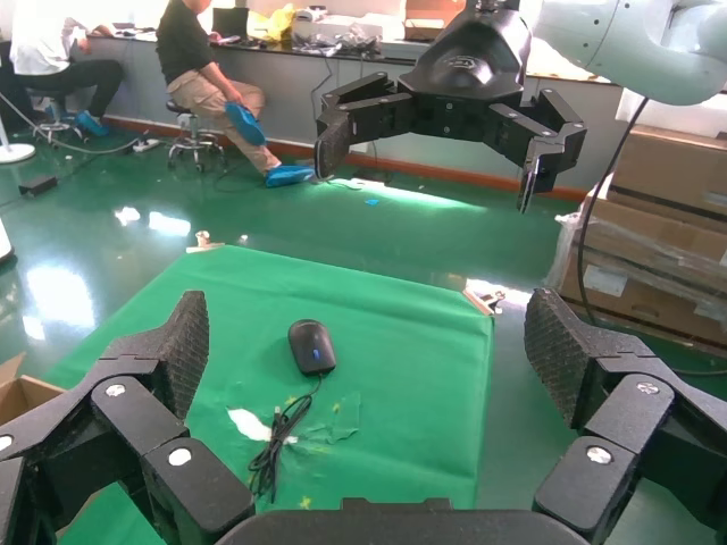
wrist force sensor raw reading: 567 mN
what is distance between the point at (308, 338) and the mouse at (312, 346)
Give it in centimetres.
1.6cm.
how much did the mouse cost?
Can't tell from a photo.
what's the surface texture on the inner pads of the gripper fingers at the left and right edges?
The pads have a fine, bumpy grid-like texture.
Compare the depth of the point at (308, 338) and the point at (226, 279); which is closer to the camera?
The point at (308, 338).
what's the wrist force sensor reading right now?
567 mN
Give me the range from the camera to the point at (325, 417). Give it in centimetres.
66.1cm.
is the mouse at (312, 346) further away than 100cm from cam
Nope.
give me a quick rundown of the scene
A black computer mouse with a bundled cable lies on a green cloth, framed by the black gripper fingers in the foreground. Another robot arm with a black gripper reaches in from the top right, next to some stacked cardboard boxes. Behind that, two people sit on stools at a cluttered counter in a room with a shiny green floor.
